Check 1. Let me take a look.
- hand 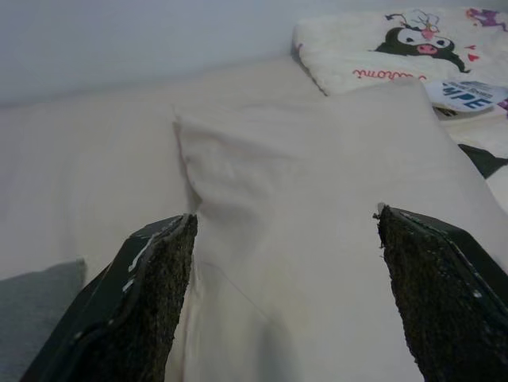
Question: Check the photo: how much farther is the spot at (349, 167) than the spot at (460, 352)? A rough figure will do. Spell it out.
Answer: two hundred thirty-eight millimetres

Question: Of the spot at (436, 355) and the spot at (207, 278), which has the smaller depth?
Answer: the spot at (436, 355)

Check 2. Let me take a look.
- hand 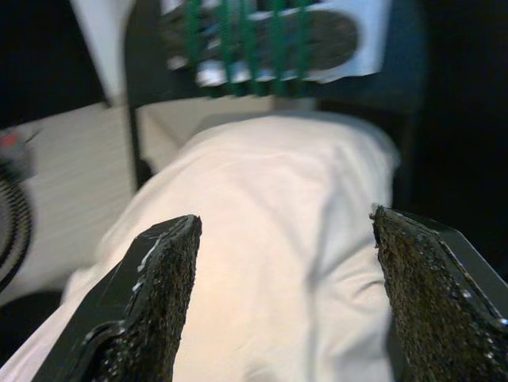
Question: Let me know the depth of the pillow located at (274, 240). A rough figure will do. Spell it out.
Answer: two hundred eighty-eight millimetres

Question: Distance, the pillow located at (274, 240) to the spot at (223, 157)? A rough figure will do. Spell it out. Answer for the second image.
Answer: one hundred thirty-six millimetres

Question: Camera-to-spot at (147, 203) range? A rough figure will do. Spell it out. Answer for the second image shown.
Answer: three hundred forty-four millimetres

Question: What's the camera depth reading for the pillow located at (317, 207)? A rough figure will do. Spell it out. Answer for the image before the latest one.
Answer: two hundred seventy-three millimetres

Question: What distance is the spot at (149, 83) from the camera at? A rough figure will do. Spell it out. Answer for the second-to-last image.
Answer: seven hundred eighty-seven millimetres

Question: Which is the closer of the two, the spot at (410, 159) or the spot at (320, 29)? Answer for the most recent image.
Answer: the spot at (320, 29)

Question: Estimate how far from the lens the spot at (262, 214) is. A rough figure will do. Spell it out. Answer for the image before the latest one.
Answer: two hundred eighty-five millimetres

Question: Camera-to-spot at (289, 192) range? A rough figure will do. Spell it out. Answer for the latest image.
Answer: three hundred twenty-nine millimetres

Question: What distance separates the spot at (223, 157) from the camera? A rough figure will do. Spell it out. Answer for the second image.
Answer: three hundred eighty millimetres

